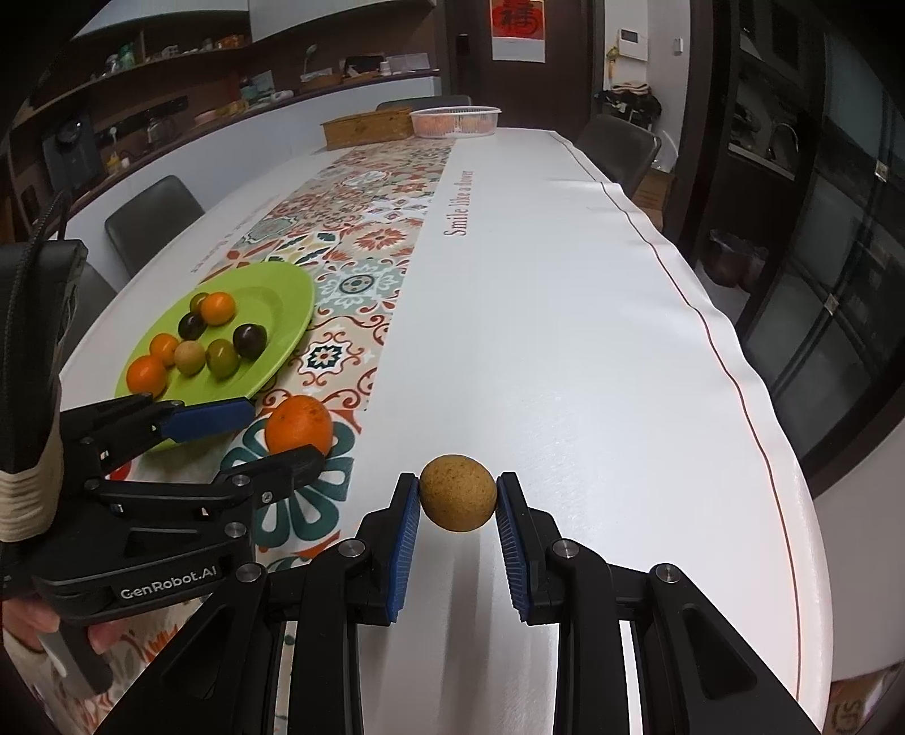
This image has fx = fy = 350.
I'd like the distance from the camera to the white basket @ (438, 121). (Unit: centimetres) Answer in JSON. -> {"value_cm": 73.0}
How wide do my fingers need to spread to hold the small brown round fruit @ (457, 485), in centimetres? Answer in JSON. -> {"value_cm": 2.5}
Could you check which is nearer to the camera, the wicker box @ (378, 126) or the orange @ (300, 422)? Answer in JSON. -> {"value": "orange"}
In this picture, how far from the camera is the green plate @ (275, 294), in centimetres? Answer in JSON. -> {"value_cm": 27.3}
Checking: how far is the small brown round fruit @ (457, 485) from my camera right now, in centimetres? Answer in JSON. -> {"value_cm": 10.3}
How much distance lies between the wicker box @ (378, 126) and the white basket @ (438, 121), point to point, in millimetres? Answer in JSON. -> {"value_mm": 181}
